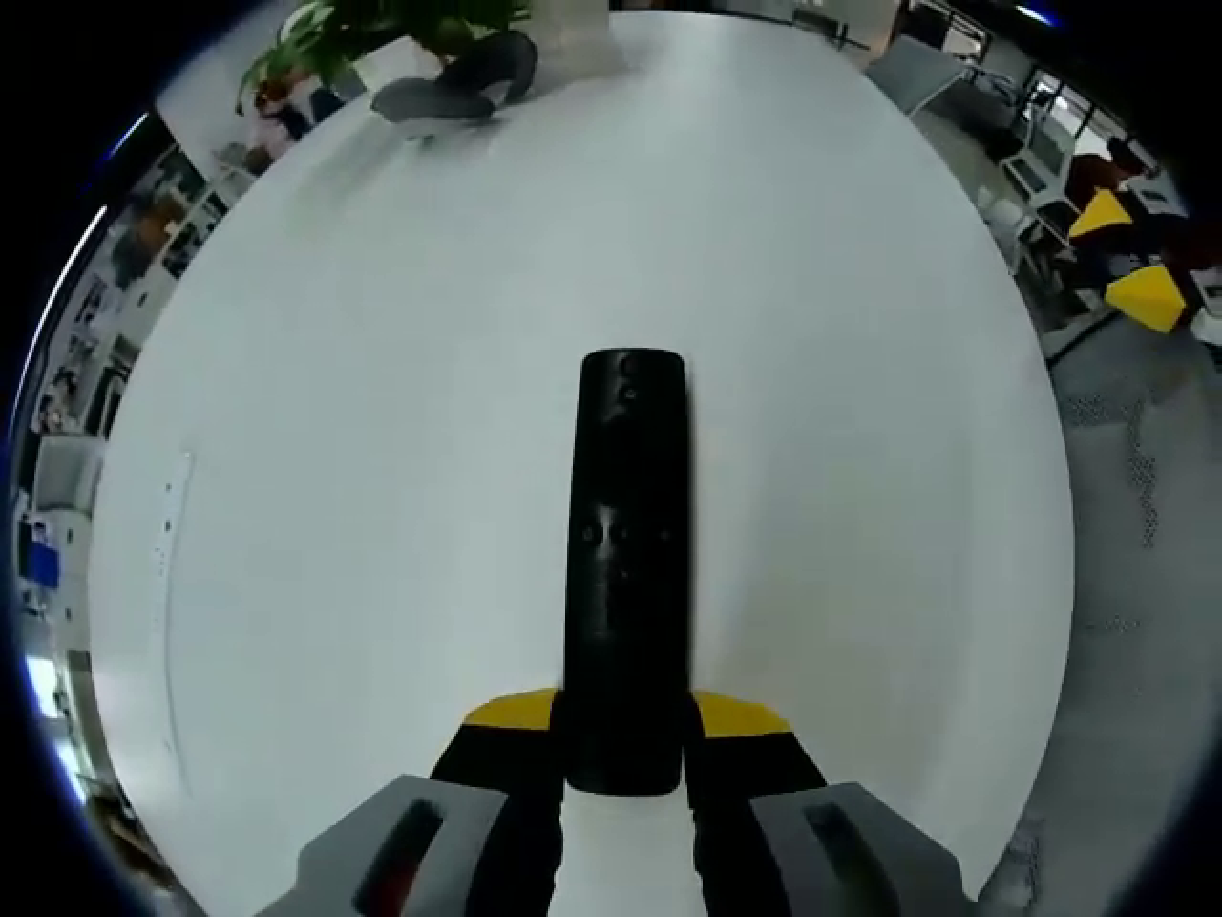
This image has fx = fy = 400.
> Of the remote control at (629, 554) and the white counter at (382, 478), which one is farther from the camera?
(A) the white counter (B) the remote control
A
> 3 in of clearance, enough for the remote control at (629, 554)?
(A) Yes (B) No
A
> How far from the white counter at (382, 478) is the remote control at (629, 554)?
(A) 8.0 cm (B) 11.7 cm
B
